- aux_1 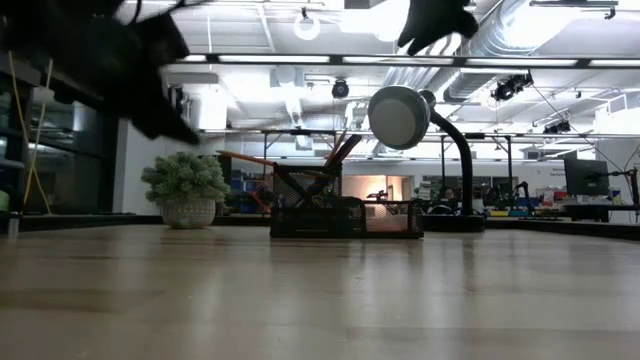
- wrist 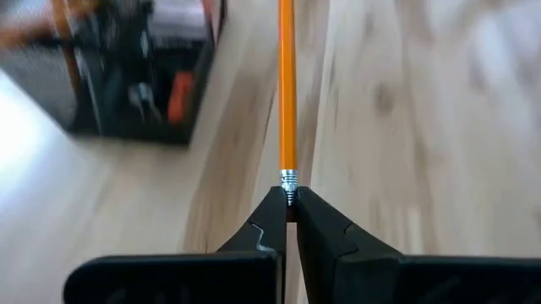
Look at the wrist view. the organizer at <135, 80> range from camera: 21.3 cm
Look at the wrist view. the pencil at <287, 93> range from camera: 11.0 cm
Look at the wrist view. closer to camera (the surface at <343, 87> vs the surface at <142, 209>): the surface at <142, 209>
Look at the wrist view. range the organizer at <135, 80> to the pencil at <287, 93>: 15.6 cm
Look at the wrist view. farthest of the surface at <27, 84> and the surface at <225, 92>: the surface at <225, 92>
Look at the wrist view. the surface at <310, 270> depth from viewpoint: 8.0 cm
